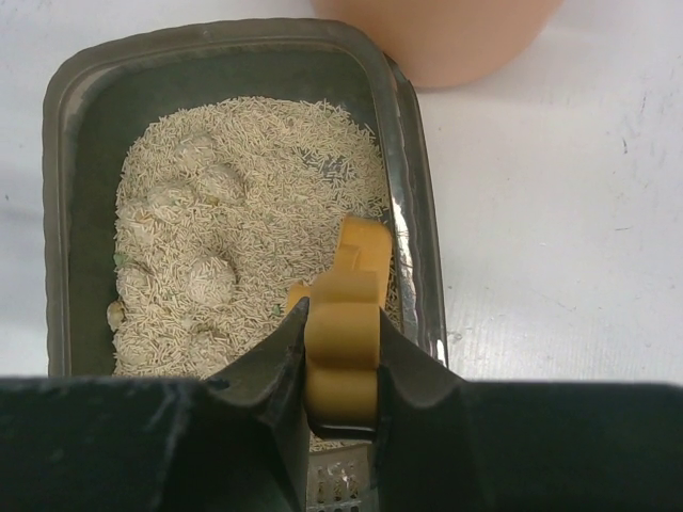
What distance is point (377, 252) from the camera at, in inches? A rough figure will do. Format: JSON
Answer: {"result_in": 9}
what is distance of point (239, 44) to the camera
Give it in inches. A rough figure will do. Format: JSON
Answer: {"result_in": 10}
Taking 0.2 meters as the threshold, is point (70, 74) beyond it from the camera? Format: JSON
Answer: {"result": true}
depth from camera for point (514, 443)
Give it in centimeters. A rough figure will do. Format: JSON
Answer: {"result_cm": 3}
